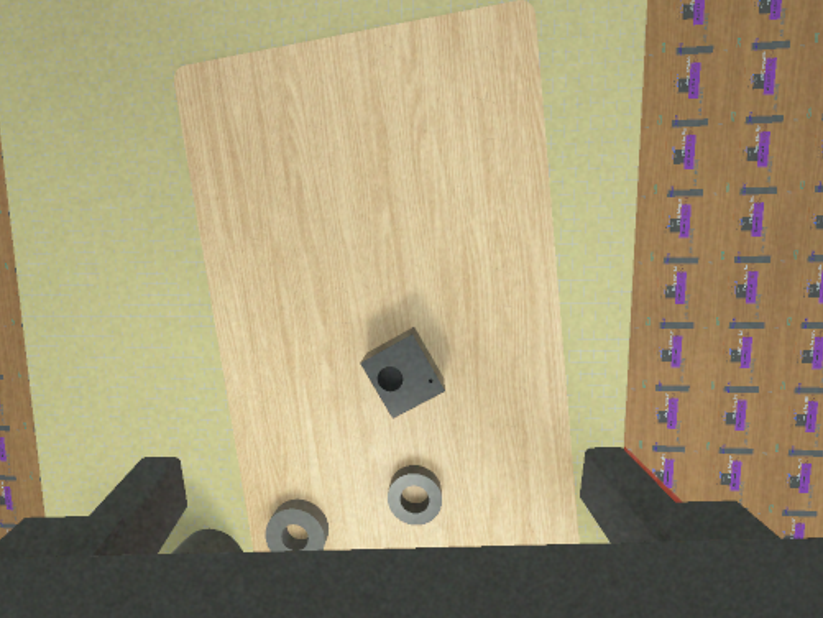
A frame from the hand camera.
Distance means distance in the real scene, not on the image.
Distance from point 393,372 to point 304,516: 197 mm
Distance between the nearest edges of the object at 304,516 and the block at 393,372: 158 mm
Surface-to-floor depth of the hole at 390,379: 28 mm
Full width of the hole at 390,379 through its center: 26 mm
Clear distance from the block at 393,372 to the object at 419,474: 73 mm
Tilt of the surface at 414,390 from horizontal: 0°
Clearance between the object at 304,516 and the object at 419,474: 82 mm
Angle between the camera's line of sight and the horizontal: 83°
